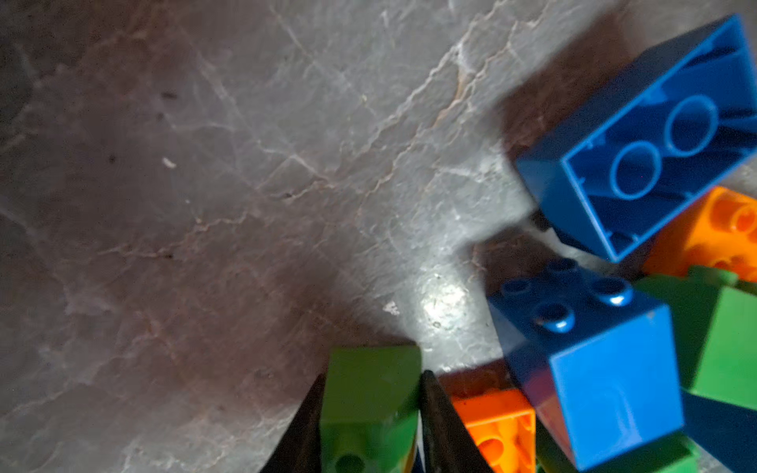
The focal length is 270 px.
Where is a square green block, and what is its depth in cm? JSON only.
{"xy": [369, 412], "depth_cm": 7.3}
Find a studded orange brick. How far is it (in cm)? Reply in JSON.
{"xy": [498, 416], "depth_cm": 8.9}
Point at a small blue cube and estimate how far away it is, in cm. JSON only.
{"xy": [584, 332], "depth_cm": 6.7}
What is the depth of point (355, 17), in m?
0.073
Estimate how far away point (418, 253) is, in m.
0.089
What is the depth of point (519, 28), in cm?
7.7
